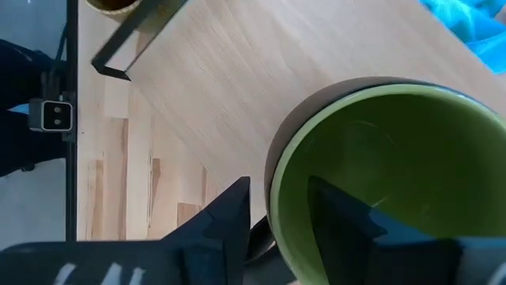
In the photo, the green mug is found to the right of the gripper.
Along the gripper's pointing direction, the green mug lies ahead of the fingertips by 2.6 cm.
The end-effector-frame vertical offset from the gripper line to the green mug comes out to 1.2 cm up.
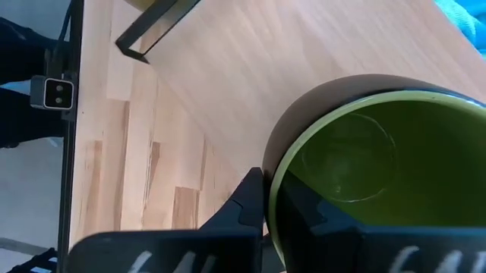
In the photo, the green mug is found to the right of the gripper.
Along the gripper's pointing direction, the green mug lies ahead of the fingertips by 3.7 cm.
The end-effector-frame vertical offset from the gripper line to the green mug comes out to 0.3 cm up.
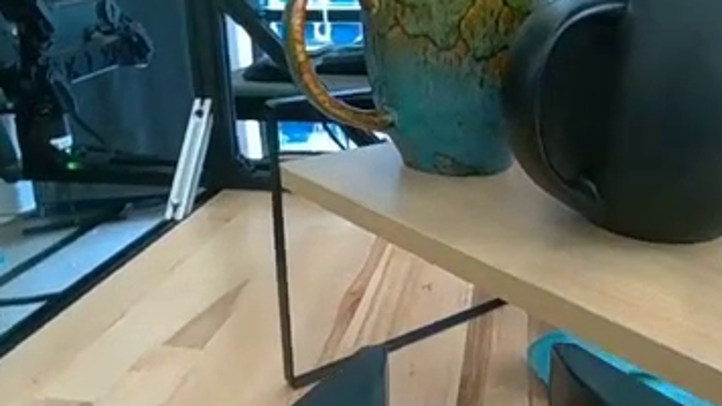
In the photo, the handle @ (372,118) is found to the left of the gripper.
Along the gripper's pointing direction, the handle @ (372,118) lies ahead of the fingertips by 23.7 cm.
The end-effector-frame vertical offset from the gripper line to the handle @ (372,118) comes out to 0.5 cm up.
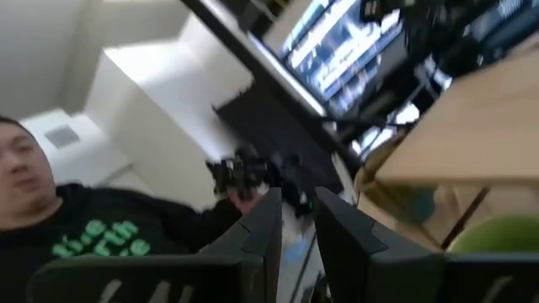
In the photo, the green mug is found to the right of the gripper.
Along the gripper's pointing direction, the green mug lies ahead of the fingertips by 8.9 cm.
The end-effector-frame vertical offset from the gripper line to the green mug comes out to 8.6 cm down.
